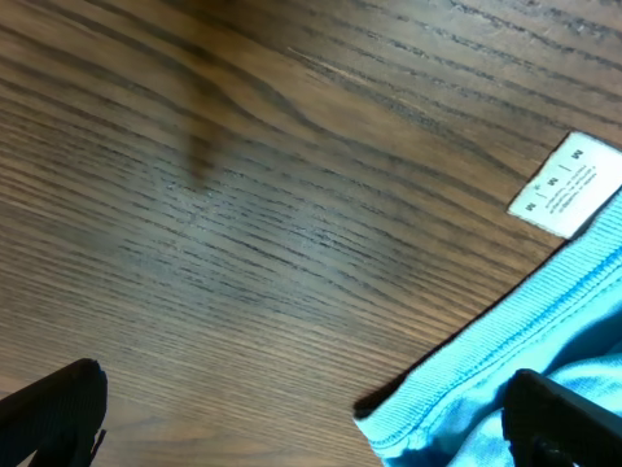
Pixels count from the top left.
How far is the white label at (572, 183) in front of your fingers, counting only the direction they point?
Close to 3.8 cm.

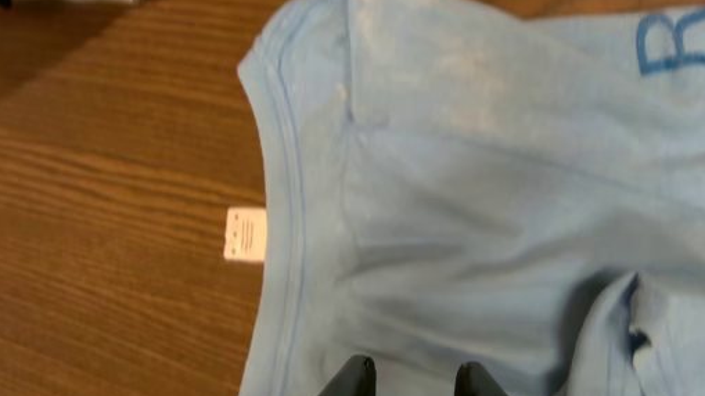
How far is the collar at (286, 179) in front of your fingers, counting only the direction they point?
Close to 13.5 cm.

